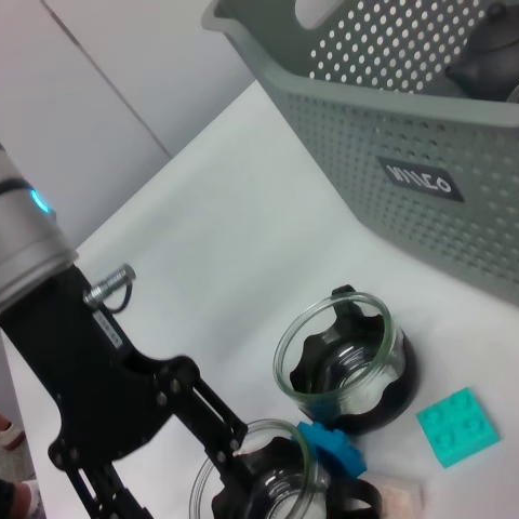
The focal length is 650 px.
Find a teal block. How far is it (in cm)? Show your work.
Position in the image: (458, 429)
Edges: (443, 399), (472, 455)
Apparent span = √((472 - 443)² + (455 - 399)²) = 63 px
True span ≈ 3.1 cm
Distance = focal length × true span / apparent span = 650 × 3.1 / 63 = 32.0 cm
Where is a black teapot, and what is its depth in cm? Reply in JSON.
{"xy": [492, 65], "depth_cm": 46.2}
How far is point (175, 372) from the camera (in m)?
0.312
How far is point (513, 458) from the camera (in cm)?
31.7
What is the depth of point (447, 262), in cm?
36.7
